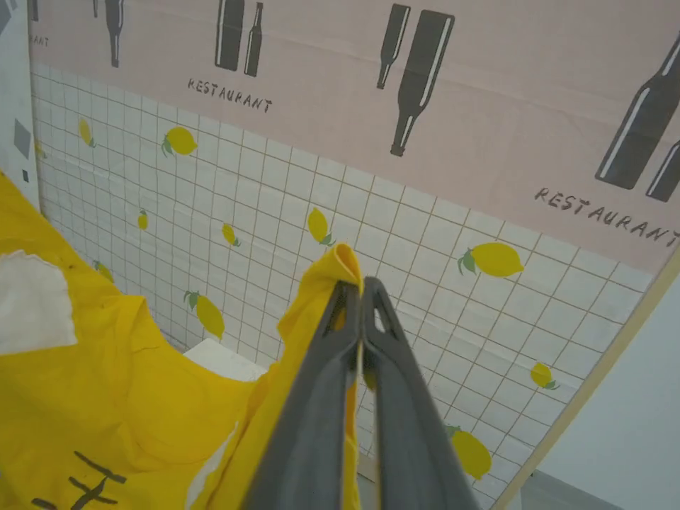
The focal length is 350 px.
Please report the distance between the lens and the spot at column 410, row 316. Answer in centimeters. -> Approximately 57.1 centimeters
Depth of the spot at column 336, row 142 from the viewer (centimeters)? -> Approximately 53.6 centimeters
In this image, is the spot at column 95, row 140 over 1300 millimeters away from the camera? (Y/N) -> N
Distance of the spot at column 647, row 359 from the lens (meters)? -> Approximately 0.600 meters
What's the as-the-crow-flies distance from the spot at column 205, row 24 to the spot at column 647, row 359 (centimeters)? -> Approximately 95.3 centimeters
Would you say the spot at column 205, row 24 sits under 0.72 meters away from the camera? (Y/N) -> Y
